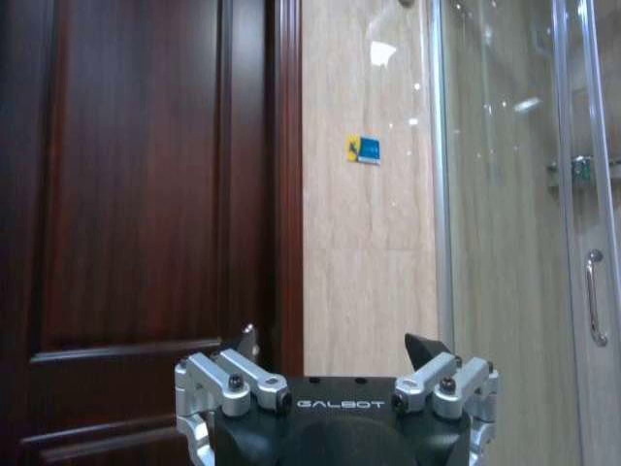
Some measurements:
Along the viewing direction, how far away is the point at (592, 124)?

approximately 0.74 meters

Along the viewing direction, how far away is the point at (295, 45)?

approximately 0.92 meters

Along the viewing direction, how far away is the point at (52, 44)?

approximately 0.76 meters

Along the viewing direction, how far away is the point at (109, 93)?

approximately 0.81 meters

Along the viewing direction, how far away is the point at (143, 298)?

approximately 0.81 meters

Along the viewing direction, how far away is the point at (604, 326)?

approximately 0.70 meters

